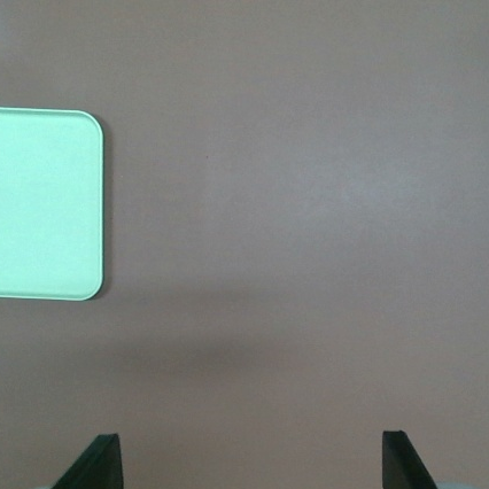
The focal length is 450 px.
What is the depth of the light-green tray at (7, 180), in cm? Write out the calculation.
Actual size ≈ 26.8 cm
Opposite edges: (7, 108), (7, 296)
Size in the image = 296 − 108 = 188 px
Distance from the camera = focal length × actual size / size in the image = 450 × 26.8 / 188 = 64.1 cm
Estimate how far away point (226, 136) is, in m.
0.62
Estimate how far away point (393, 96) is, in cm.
61.4
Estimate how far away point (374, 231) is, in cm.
63.5
